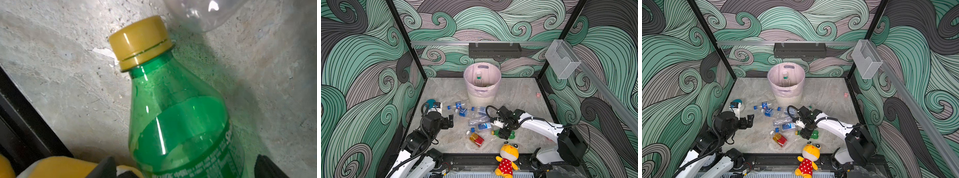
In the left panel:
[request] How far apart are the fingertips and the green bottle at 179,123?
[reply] 0.027 meters
